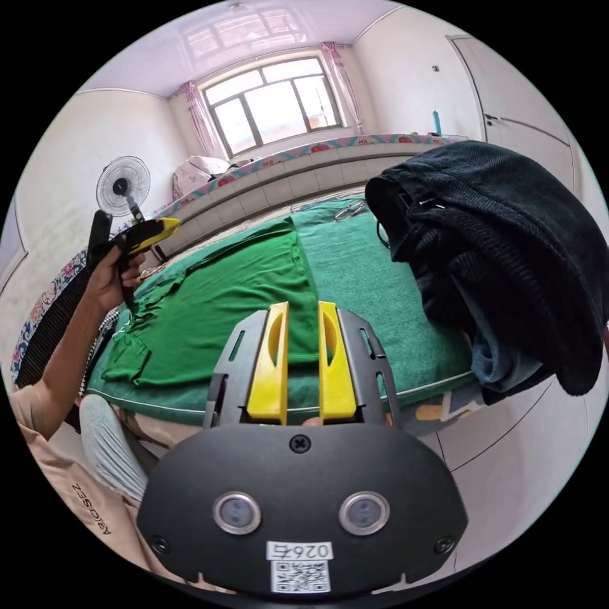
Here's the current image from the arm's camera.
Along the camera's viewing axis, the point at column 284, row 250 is 530 millimeters out.
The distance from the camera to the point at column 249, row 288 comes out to 440 millimeters.
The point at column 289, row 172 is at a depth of 1220 millimeters.
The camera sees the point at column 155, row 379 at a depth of 317 millimeters.
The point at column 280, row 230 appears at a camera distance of 653 millimeters.
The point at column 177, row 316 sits 471 millimeters from the camera.
